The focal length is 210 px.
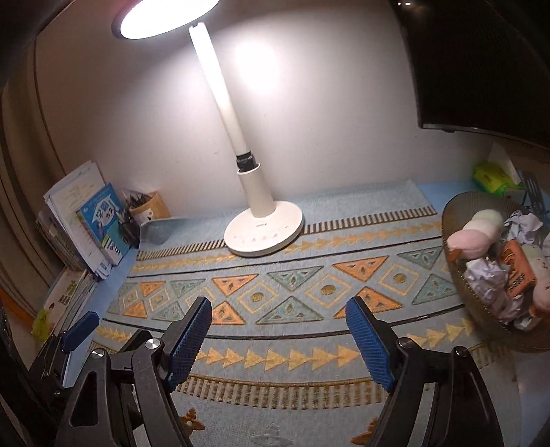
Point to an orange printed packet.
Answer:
[516,272]

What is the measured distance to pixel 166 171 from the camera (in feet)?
1.475

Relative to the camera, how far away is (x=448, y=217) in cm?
20.4

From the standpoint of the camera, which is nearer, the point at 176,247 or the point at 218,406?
the point at 218,406

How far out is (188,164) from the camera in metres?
0.437

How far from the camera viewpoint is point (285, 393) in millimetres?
179

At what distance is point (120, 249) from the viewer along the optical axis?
0.510m

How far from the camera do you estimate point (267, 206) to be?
407mm

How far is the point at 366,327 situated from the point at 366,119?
39.5 cm

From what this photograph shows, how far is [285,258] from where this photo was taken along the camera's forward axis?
0.337 metres

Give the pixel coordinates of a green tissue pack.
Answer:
(492,175)

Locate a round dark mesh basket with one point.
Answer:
[481,309]

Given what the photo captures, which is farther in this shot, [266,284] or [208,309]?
[266,284]

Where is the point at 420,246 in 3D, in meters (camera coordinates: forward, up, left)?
(0.271, -0.004, -0.220)

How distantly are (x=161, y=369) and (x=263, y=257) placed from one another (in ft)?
0.962

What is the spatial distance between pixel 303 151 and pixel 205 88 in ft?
0.801

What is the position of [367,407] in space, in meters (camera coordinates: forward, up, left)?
(0.144, -0.156, -0.086)

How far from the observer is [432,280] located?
0.223 m

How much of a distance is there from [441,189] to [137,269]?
2.416 feet
